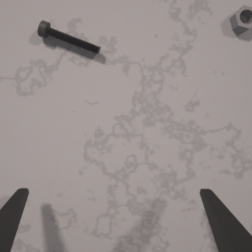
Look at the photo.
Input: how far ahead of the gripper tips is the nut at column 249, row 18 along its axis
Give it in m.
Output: 0.070 metres more.
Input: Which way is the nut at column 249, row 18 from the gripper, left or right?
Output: The nut at column 249, row 18? right.
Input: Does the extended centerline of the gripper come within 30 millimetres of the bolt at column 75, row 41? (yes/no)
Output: No.
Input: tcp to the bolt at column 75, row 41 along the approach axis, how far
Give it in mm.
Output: Approximately 53 millimetres.
